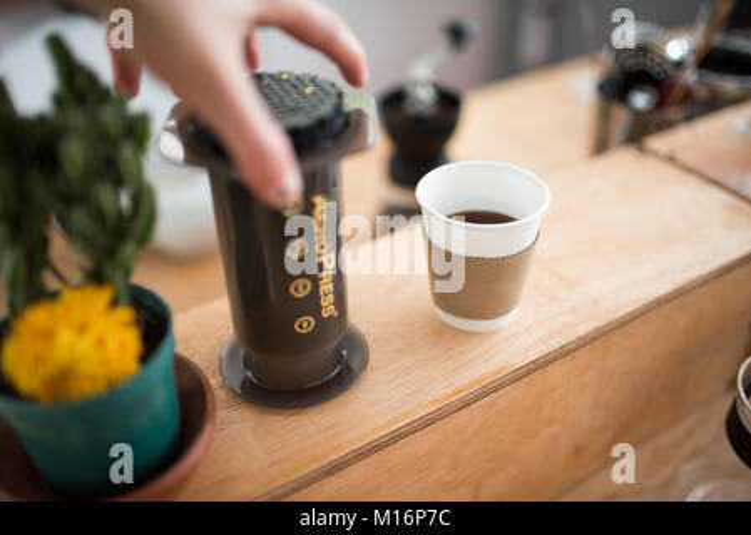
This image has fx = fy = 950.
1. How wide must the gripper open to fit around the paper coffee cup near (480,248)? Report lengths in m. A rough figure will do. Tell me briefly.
It's about 0.07 metres across.
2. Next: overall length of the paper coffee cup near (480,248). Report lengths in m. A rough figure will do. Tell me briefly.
That's around 0.10 metres.
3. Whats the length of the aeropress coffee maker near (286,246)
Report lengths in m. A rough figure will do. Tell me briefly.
My estimate is 0.17 metres.
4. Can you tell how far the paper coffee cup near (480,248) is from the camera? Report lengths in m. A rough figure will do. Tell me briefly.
Roughly 0.54 metres from the viewpoint.
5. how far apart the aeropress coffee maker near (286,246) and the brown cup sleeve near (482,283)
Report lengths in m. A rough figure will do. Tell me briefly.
Straight line: 0.13 metres.
